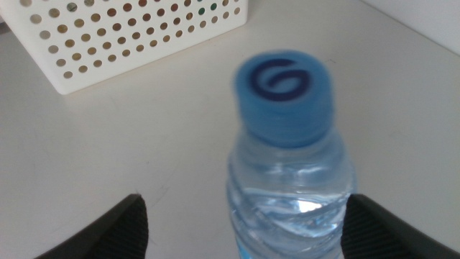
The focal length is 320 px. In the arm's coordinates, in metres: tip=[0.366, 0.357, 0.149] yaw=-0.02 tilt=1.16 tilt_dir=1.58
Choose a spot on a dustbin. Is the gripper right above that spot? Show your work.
Dustbin: at (136, 39)
Where the gripper would land: below the image
Gap right in the image ≈ -0.108 m
Gap up in the image ≈ 0.241 m
Image right, in the arm's axes = (cos(yaw), sin(yaw)) = (cos(-0.02), sin(-0.02)) = (1.000, -0.020)
Image up, in the arm's axes = (-sin(yaw), cos(yaw)) = (0.020, 1.000)
Move = gap right · image right + gap up · image up = -0.108 · (1.000, -0.020) + 0.241 · (0.020, 1.000) = (-0.103, 0.243) m
Target = tip + move = (0.366, 0.357) + (-0.103, 0.243) = (0.263, 0.600) m
Distance to move = √((-0.103)² + 0.243²) = 0.264 m
Lined up (within 0.02 m)? 0.264 ≥ 0.02, so no
